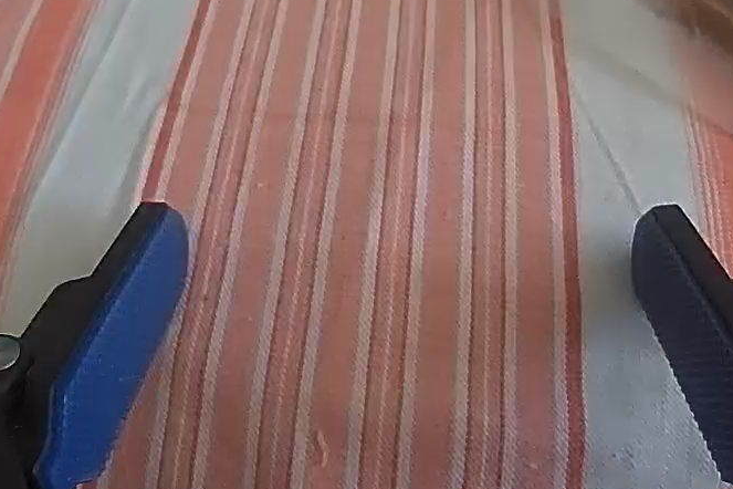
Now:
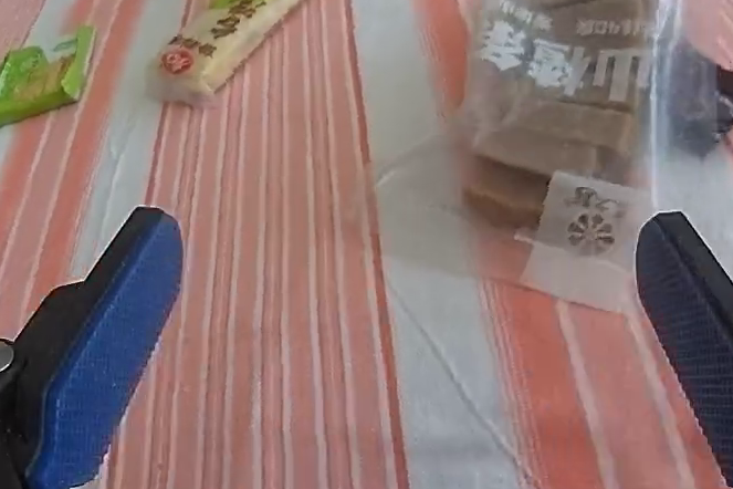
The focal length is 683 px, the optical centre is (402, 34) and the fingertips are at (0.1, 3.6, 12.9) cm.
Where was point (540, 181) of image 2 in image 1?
out of view
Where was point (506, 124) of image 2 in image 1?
out of view
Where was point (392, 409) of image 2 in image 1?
[569, 265]
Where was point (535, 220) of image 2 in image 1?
out of view
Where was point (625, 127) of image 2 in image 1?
out of view
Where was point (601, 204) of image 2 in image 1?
out of view
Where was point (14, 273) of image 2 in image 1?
out of view
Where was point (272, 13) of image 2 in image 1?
out of view
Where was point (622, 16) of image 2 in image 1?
out of view
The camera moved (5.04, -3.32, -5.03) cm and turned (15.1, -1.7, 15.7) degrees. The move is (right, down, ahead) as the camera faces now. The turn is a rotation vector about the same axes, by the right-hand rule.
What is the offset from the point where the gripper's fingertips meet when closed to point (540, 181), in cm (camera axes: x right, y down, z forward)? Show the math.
In image 1: out of view, so can't triangulate
Depth ≈ 17.9 cm
Right of the camera ≈ 3.7 cm
Down from the camera ≈ 4.0 cm
From the fingertips = (right, down, depth) - fingertips = (3.7, 4.0, 17.9) - (0.1, 3.6, 12.9) = (3.6, 0.4, 5.0) cm
If I closed now, would that point be between the fingertips? no
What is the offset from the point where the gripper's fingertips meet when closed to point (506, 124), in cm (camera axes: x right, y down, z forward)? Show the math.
In image 1: out of view, so can't triangulate
Depth ≈ 18.7 cm
Right of the camera = (x - centre x) × depth / focal length = (506 - 402) × 18.7 / 683 = 2.8 cm
Down from the camera = (y - centre y) × depth / focal length = (124 - 34) × 18.7 / 683 = 2.5 cm
From the fingertips = (right, down, depth) - fingertips = (2.8, 2.5, 18.7) - (0.1, 3.6, 12.9) = (2.7, -1.1, 5.8) cm
If I closed now, would that point be between the fingertips? no
